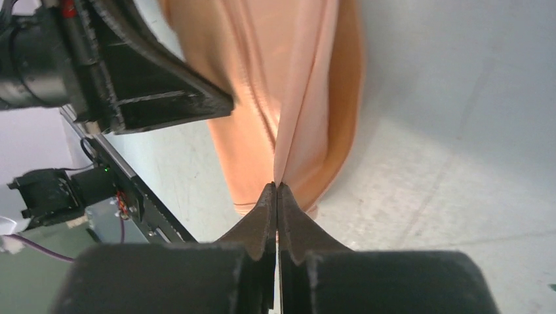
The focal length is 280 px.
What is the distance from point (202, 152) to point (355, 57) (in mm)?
200

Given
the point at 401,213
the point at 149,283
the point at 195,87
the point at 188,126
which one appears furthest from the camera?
the point at 188,126

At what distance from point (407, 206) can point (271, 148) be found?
106 millimetres

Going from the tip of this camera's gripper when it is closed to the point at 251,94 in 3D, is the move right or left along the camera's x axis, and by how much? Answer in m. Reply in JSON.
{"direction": "left", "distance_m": 0.020}

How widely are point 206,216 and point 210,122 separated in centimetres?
14.5

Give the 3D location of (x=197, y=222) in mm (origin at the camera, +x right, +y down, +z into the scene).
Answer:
(-109, 86, 372)

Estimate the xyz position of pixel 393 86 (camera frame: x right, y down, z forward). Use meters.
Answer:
(0.061, -0.038, 0.152)

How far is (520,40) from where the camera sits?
0.11 m

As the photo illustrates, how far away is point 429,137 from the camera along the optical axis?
0.15 metres

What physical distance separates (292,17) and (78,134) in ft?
2.14

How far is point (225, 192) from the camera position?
0.30 m

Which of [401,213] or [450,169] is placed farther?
[401,213]

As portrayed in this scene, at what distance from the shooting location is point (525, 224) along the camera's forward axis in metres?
0.13

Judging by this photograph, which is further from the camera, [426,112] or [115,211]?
[115,211]

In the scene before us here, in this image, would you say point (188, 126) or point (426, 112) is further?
point (188, 126)

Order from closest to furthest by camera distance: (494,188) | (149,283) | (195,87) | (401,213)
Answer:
1. (149,283)
2. (494,188)
3. (401,213)
4. (195,87)

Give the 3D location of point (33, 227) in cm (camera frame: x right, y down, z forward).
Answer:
(-37.3, 10.7, 42.2)

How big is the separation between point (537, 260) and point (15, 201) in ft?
1.89

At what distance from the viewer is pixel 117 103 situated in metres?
0.20

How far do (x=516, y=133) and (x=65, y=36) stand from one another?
0.26 metres

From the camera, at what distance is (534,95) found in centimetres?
11.5

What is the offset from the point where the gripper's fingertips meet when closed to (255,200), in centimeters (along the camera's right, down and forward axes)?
(-2.1, 2.2, 10.2)

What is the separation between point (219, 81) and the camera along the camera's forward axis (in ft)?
0.77

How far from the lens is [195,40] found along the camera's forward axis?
9.18 inches

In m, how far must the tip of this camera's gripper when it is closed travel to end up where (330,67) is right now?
0.08

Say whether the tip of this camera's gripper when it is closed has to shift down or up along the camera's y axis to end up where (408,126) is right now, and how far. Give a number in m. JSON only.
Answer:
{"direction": "up", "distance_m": 0.034}

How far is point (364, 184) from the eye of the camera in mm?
184
